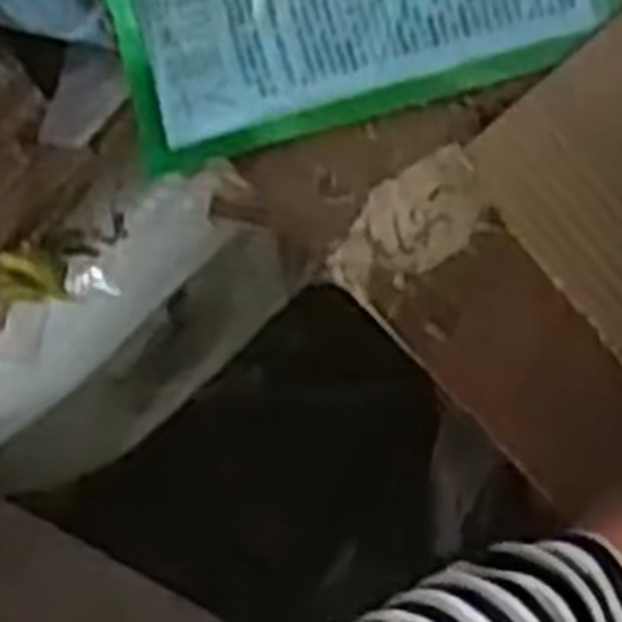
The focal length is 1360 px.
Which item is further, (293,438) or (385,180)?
(293,438)

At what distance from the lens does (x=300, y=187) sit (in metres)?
0.555

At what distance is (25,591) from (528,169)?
803 millimetres

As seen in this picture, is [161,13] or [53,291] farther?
[53,291]

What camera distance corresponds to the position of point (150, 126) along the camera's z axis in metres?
0.552

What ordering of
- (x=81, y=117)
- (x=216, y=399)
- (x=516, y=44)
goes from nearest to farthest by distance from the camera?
(x=516, y=44) → (x=81, y=117) → (x=216, y=399)

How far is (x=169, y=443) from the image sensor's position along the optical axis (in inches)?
45.37

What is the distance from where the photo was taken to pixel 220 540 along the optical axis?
1.171m

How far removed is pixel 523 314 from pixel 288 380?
0.649 m

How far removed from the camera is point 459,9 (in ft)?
1.717

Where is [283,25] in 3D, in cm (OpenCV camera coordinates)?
(-1.1, -11.3, 53.5)

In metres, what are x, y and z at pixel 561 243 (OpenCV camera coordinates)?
(0.098, -0.027, 0.527)

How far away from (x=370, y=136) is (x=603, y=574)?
0.210 meters

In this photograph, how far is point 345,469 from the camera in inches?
46.86

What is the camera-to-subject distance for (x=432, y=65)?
0.531 meters

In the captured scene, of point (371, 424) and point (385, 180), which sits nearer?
point (385, 180)

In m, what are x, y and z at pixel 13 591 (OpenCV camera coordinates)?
(-0.253, 0.239, 1.201)

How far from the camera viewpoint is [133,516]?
3.824 feet

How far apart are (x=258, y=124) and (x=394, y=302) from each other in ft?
0.295

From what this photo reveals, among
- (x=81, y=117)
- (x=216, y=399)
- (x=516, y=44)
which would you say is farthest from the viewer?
(x=216, y=399)

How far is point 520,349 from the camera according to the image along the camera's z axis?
536 millimetres

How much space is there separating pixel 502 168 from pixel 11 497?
2.507 feet

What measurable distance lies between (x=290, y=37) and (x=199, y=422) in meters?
0.657
